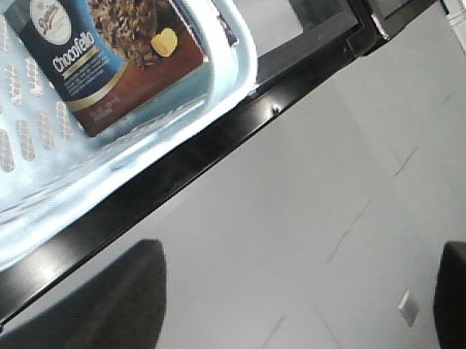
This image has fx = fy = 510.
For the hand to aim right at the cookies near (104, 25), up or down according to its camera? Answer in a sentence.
For the jaws to point directly at the cookies near (104, 25), the camera frame direction is up.
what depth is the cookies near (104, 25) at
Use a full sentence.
The camera's distance to the cookies near (104, 25) comes out to 0.366 m.
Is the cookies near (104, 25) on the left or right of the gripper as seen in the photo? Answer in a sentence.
Compared with the jaws, the cookies near (104, 25) are off to the left.
